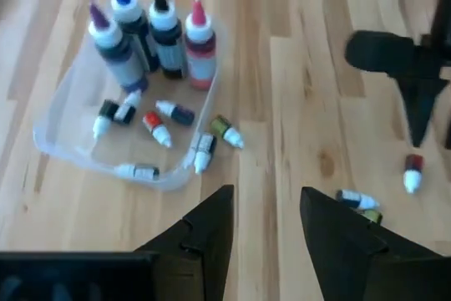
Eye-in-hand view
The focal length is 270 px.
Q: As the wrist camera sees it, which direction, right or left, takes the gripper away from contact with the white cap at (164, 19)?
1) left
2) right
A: 2
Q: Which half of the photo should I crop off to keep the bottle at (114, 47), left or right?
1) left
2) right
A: 2
